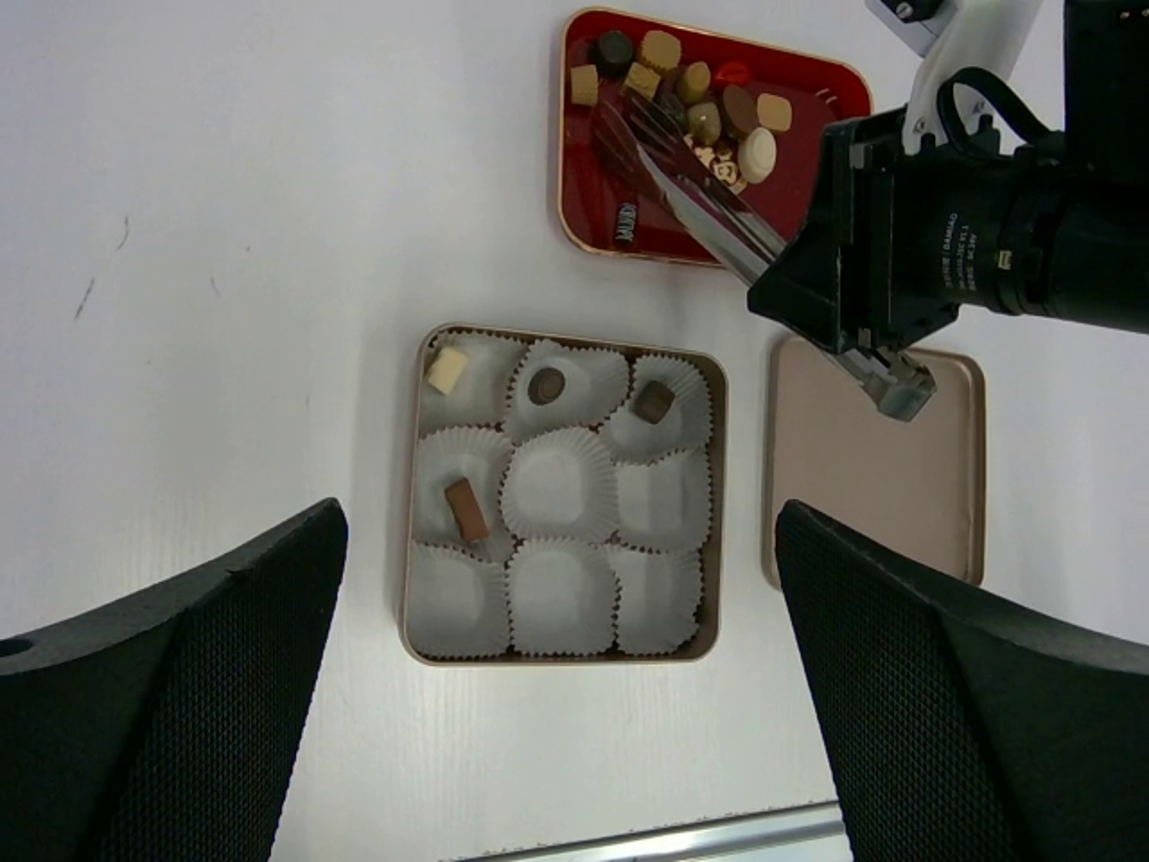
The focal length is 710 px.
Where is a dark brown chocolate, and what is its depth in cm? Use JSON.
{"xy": [460, 494], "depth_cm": 40.6}
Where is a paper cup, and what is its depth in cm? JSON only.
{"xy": [561, 579], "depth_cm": 41.6}
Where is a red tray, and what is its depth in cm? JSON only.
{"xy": [823, 90], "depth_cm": 52.3}
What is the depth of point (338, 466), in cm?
40.8
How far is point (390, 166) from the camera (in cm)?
42.9
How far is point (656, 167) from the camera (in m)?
0.436
